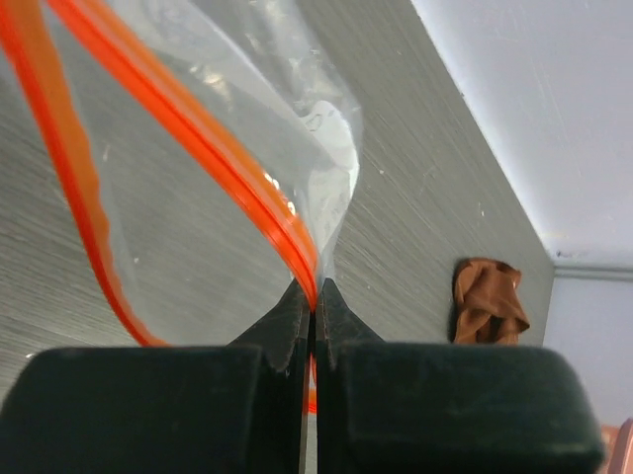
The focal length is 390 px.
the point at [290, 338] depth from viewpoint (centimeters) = 8.7
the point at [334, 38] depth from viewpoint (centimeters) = 36.7
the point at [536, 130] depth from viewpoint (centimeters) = 59.3
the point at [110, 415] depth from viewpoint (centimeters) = 3.1
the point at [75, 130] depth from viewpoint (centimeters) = 21.9
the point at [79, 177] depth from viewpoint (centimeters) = 22.2
